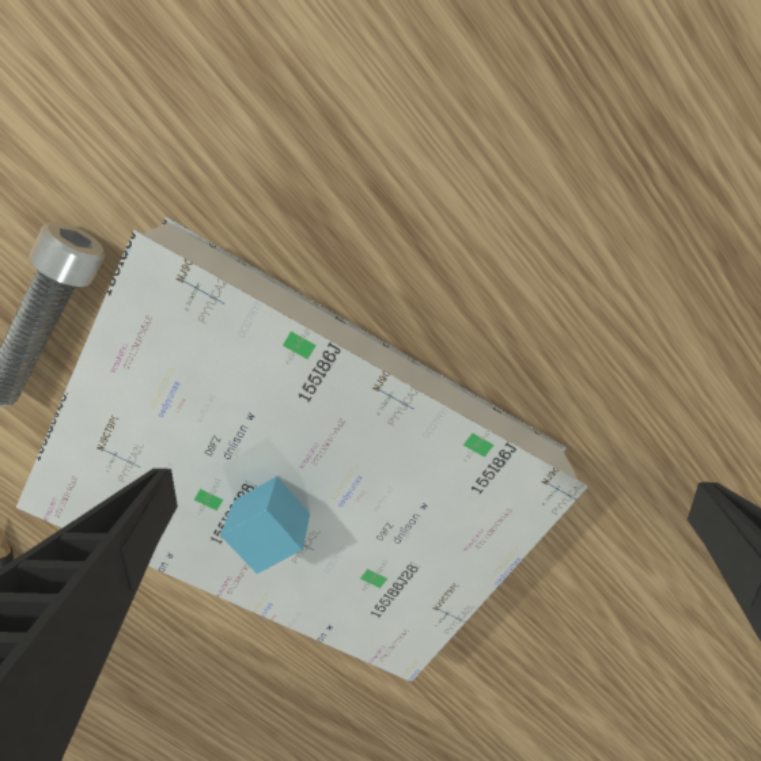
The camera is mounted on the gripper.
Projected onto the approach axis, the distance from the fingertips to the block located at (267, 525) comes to 8.8 cm.
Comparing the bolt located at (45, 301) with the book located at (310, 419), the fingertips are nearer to the book.
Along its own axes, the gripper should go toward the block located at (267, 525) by 5.9 cm to the left and 8.3 cm down.
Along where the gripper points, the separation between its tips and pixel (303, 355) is 11.5 cm.
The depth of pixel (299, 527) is 24.9 cm.
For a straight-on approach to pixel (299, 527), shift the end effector 4.8 cm to the left and 9.2 cm down.
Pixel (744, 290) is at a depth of 25.6 cm.
